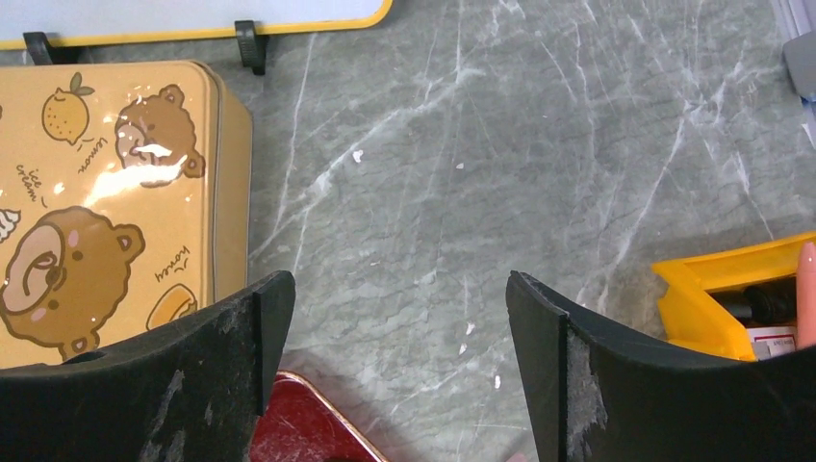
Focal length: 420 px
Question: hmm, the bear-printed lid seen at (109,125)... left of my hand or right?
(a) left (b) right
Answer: (a)

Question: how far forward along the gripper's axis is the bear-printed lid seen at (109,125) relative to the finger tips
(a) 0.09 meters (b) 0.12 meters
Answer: (b)

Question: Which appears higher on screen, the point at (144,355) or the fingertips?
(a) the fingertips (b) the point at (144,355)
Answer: (a)

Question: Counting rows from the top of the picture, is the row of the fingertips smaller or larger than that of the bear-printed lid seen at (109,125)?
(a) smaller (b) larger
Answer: (b)

